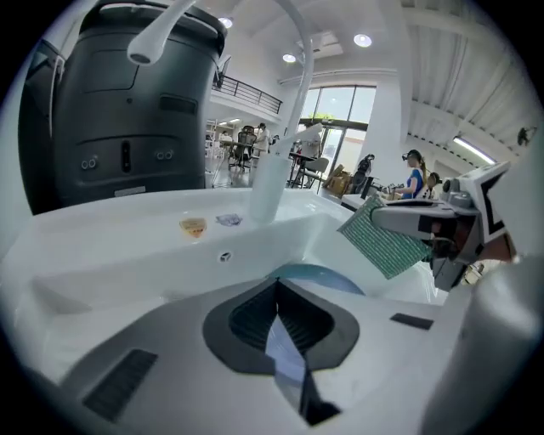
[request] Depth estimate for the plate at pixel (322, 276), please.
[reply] 0.30 m.
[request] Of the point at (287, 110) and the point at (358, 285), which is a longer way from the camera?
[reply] The point at (287, 110).
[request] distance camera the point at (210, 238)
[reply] 0.16 m.
